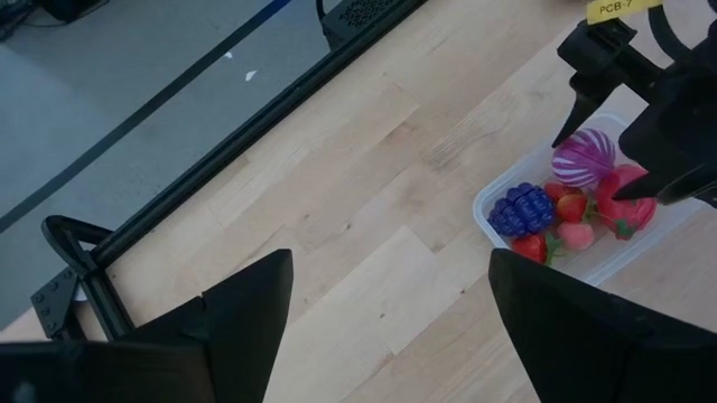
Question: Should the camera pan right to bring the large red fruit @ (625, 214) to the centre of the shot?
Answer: yes

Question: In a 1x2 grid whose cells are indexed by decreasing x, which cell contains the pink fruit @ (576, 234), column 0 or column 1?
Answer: column 0

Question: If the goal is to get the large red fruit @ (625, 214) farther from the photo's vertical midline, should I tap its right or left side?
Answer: left

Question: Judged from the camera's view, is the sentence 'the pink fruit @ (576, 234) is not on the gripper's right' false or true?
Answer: false

